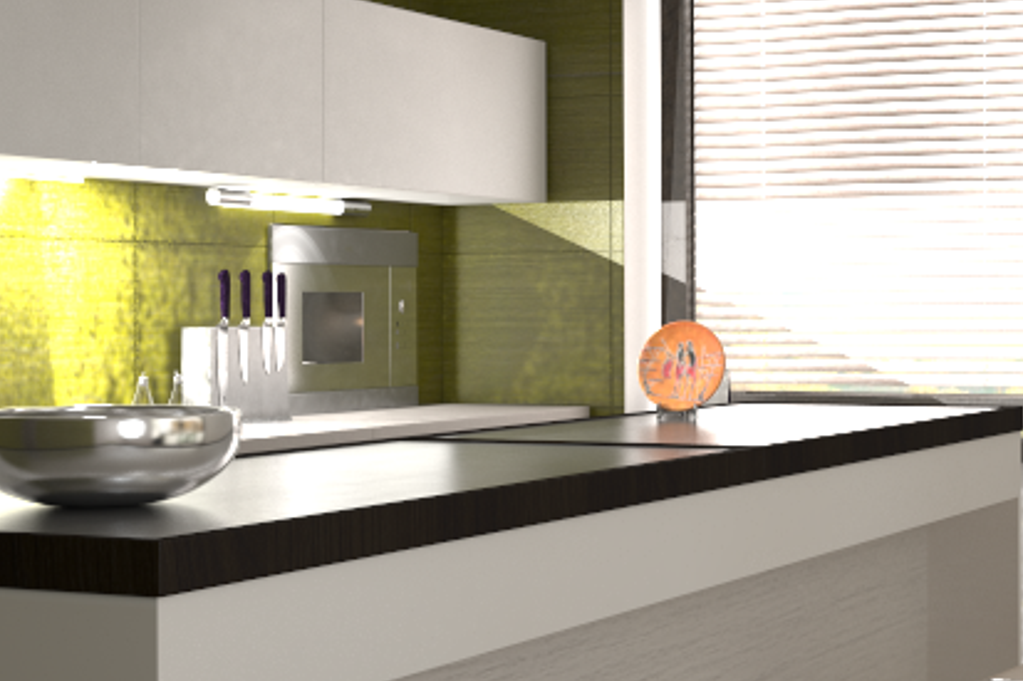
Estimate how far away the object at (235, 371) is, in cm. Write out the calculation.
Edges: (179, 373), (290, 373)
True span ≈ 25.1 cm
Span in pixels = 290 - 179 = 111 px
Focal length ≈ 2200 px
Depth = focal length × true span / span in pixels = 2200 × 25.1 / 111 = 497.5 cm
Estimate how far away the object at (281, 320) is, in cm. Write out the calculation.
Edges: (286, 272), (286, 369)
True span ≈ 22.5 cm
Span in pixels = 369 - 272 = 97 px
Depth = focal length × true span / span in pixels = 2200 × 22.5 / 97 = 510.3 cm
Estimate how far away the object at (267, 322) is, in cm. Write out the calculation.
Edges: (267, 267), (266, 374)
True span ≈ 24.5 cm
Span in pixels = √((267 - 266)² + (374 - 267)²) = 107 px
Depth = focal length × true span / span in pixels = 2200 × 24.5 / 107 = 503.7 cm
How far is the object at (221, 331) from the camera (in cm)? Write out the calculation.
Edges: (224, 269), (220, 405)
True span ≈ 30.2 cm
Span in pixels = √((224 - 220)² + (405 - 269)²) = 136 px
Depth = focal length × true span / span in pixels = 2200 × 30.2 / 136 = 488.5 cm
